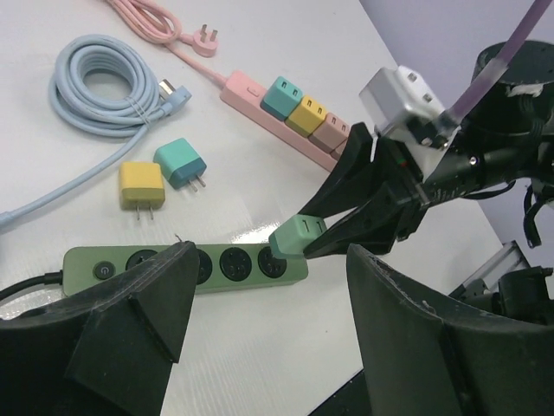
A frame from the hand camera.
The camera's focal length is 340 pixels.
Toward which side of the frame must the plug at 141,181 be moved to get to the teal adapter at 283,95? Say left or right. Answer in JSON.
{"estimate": "right"}
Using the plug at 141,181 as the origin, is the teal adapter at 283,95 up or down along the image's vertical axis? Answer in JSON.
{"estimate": "up"}
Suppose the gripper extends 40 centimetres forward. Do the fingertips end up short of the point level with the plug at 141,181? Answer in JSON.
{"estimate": false}
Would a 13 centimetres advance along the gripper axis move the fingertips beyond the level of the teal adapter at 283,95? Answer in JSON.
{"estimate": false}
